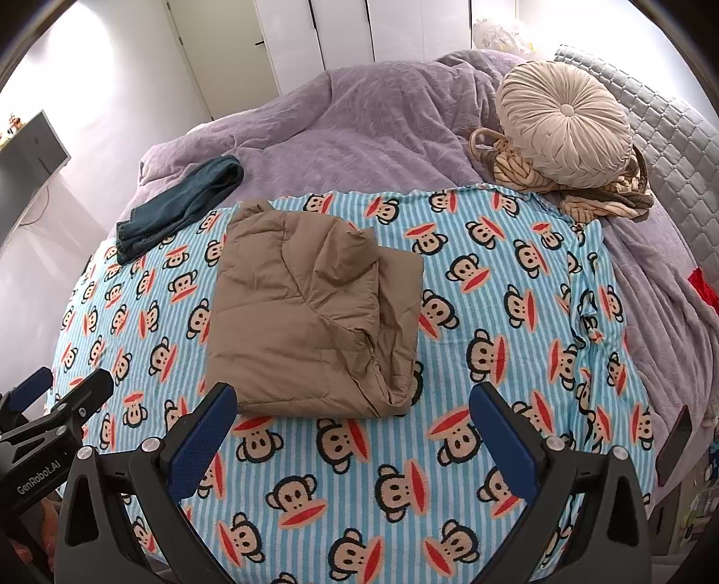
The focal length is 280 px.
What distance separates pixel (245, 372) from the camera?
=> 29.9 cm from the camera.
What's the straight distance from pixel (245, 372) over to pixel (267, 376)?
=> It comes to 2.9 cm.
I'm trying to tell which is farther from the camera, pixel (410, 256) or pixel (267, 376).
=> That's pixel (410, 256).
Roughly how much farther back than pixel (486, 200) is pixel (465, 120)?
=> My estimate is 10.8 cm.
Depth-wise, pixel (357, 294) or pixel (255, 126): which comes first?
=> Pixel (357, 294) is nearer the lens.
